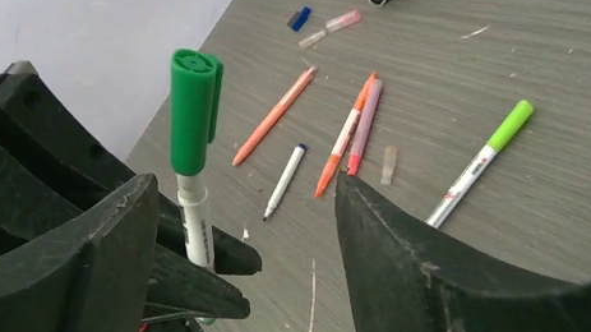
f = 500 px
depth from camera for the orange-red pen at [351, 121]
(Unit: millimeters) Depth: 480 mm.
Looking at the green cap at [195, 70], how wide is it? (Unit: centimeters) 1.2 cm
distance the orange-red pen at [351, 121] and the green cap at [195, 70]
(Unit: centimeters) Around 37.2 cm.
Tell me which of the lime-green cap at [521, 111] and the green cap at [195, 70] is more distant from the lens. That would be the lime-green cap.
